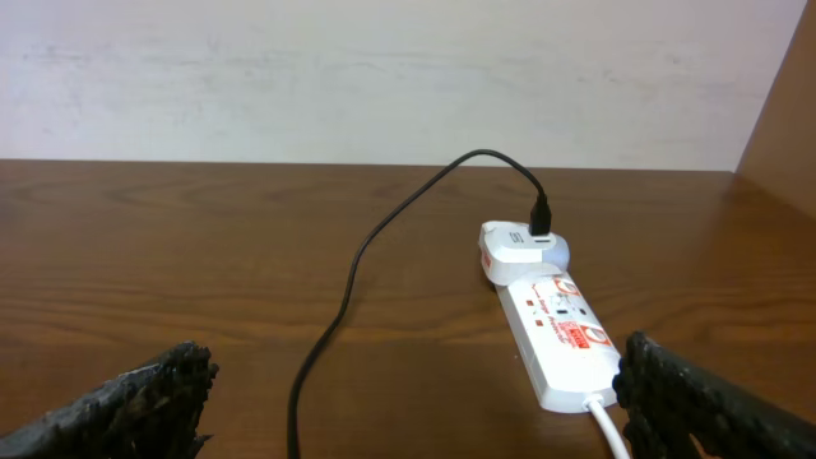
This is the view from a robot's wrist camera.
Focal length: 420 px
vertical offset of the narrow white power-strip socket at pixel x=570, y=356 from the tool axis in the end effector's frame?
down by 12.4cm
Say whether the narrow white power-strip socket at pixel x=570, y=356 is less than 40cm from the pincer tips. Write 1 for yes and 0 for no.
1
